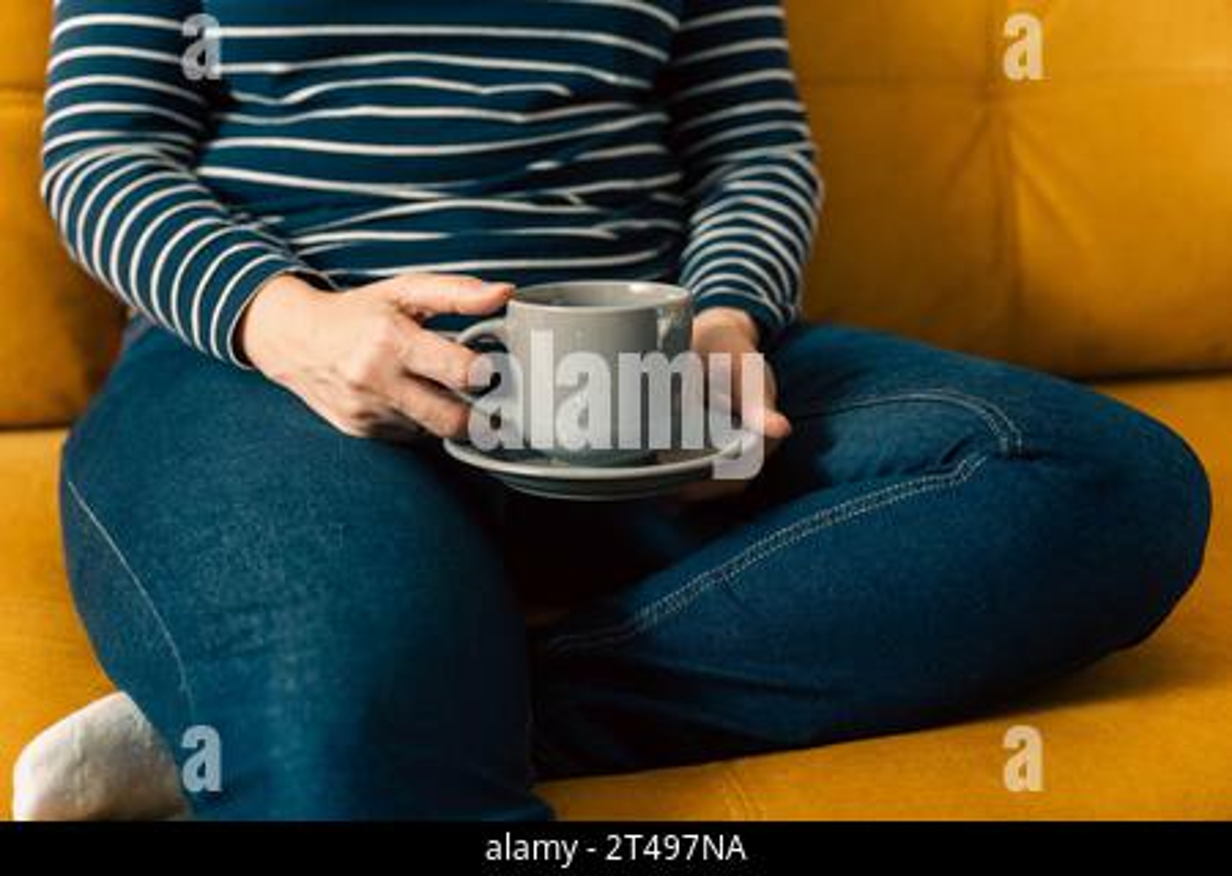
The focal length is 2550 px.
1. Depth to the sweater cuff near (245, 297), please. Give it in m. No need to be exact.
about 1.4 m
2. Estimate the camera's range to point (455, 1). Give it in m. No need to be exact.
about 1.5 m
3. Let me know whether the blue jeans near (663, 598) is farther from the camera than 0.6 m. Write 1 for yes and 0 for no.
1
